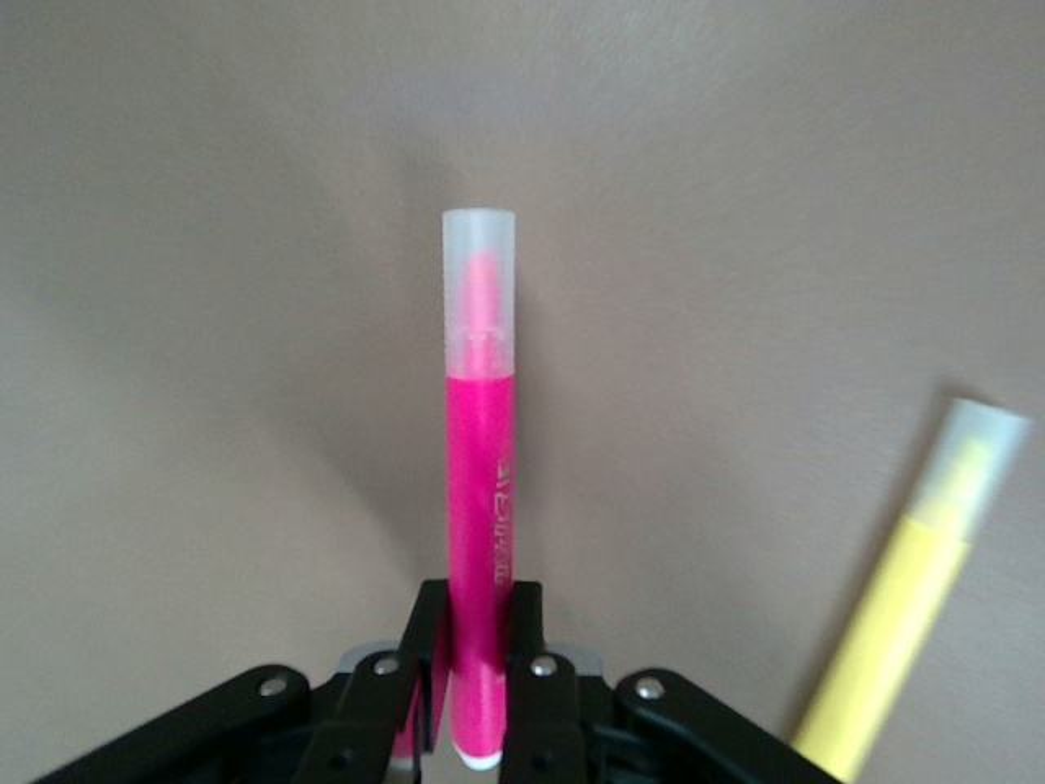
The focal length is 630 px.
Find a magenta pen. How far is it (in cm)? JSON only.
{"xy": [477, 236], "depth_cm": 12.6}
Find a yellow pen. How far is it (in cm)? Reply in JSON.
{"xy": [926, 551], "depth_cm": 16.3}
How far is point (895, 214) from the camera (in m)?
0.151
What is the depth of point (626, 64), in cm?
15.0
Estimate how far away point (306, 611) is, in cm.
19.3
